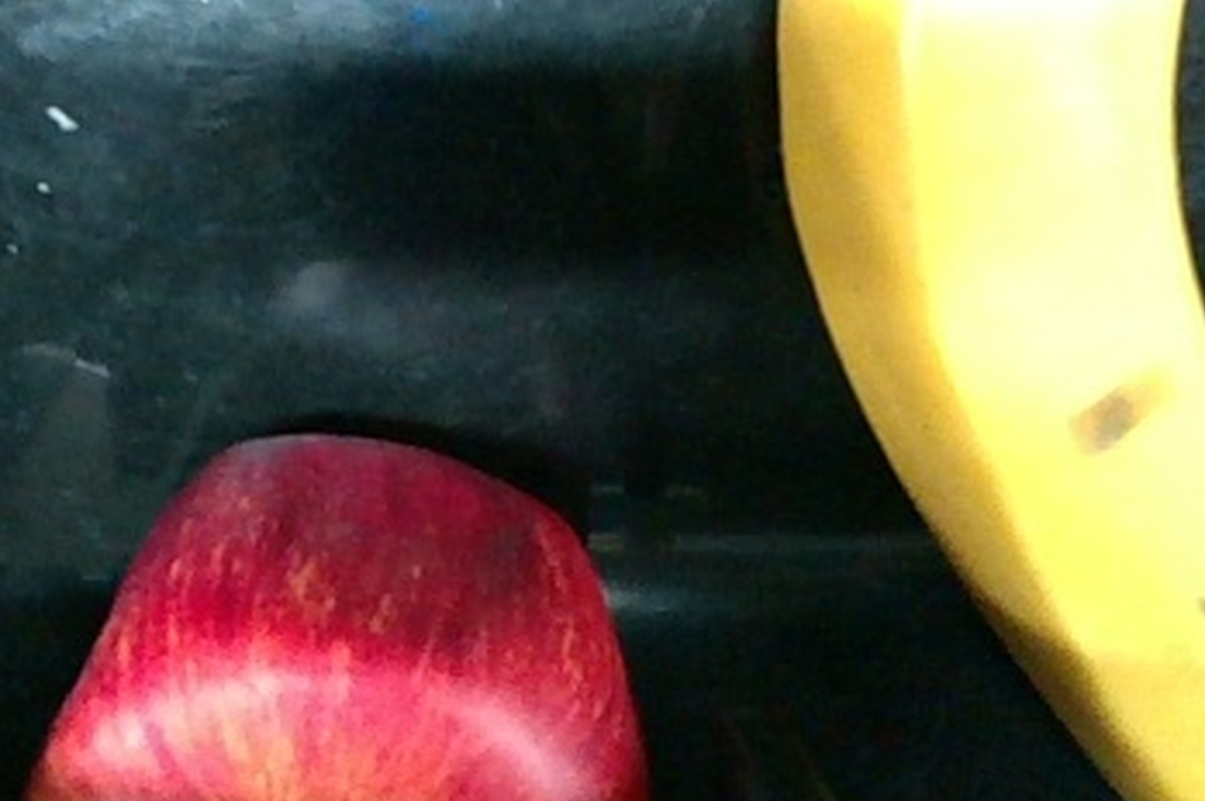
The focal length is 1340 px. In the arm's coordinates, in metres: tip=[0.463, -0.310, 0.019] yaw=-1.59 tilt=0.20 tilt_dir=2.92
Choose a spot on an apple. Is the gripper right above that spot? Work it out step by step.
Apple: pixel (333, 726)
Where the gripper would land: (330, 741)
Offset right in the image ≈ 0.005 m
Offset up in the image ≈ 0.027 m
Image right, in the arm's axes = (cos(yaw), sin(yaw)) = (cos(-1.59), sin(-1.59)) = (-0.019, -1.000)
Image up, in the arm's axes = (-sin(yaw), cos(yaw)) = (1.000, -0.019)
Move = offset right · image right + offset up · image up = 0.005 · (-0.019, -1.000) + 0.027 · (1.000, -0.019) = (0.027, -0.006) m
New position = tip + move = (0.463, -0.310) + (0.027, -0.006) = (0.490, -0.316) m
Length of the move = √(0.027² + (-0.006)²) = 0.028 m
Lined up (within 0.02 m)? 0.028 ≥ 0.02, so no
